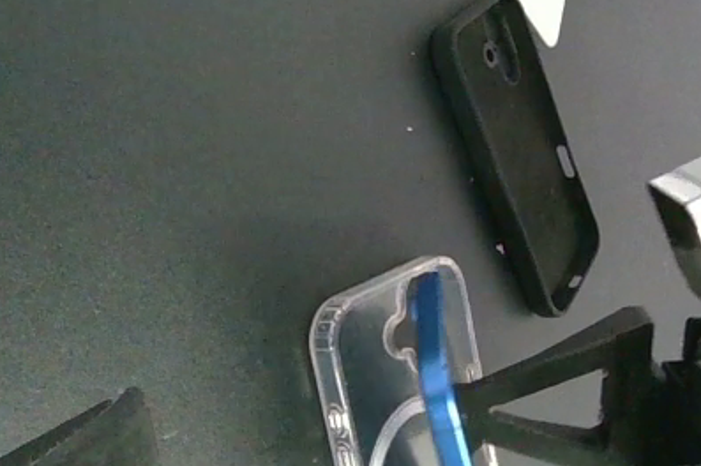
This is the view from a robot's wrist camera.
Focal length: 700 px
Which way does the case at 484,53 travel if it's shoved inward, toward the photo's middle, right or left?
left

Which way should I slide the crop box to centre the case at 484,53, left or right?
right

